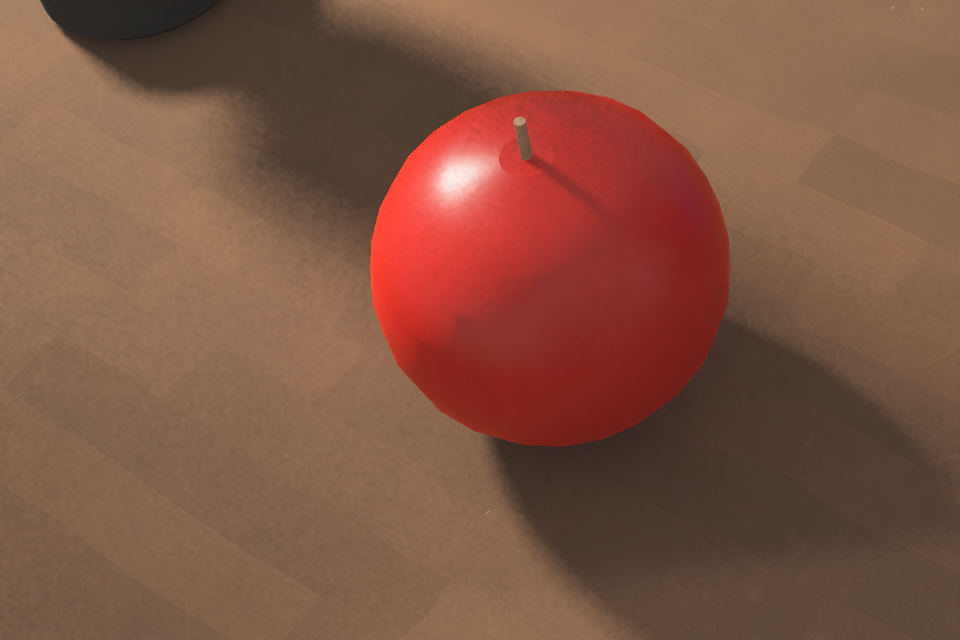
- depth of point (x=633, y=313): 31.4 cm.
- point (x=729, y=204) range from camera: 40.0 cm.
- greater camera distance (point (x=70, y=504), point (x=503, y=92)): Point (x=503, y=92).
